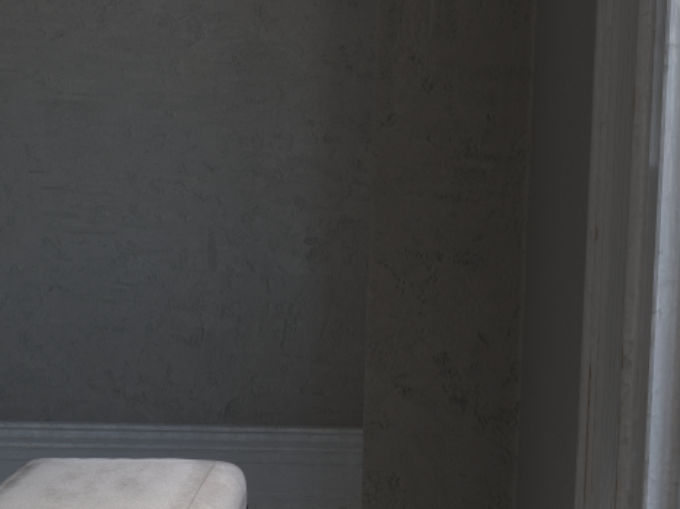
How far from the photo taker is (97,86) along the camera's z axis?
4.68 m

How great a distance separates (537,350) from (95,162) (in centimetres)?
342

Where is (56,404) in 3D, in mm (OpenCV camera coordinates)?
(-990, 533, 4756)

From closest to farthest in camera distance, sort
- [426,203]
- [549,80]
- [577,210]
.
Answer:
[577,210] < [549,80] < [426,203]

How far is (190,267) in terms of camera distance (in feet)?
15.4

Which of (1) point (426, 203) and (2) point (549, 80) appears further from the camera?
(1) point (426, 203)

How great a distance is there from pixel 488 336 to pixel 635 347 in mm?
870

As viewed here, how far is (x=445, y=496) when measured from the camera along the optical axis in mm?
1651

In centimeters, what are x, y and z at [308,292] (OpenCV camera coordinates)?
(-11, 14, 470)

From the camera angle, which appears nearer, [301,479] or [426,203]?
[426,203]

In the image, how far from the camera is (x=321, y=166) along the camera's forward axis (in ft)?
15.3

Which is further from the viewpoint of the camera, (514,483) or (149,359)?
(149,359)

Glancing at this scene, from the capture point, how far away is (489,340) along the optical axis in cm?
163

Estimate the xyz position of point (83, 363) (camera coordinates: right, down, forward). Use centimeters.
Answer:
(-89, 39, 475)

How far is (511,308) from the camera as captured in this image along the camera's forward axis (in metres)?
1.63

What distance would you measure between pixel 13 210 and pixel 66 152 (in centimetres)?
27

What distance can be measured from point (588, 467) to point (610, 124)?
0.80 ft

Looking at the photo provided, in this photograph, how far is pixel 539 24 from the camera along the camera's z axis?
157cm

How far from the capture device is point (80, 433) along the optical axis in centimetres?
471

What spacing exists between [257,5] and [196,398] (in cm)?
141

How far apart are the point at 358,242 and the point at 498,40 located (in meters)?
3.08

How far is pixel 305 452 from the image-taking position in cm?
471

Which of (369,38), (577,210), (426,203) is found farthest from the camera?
(369,38)
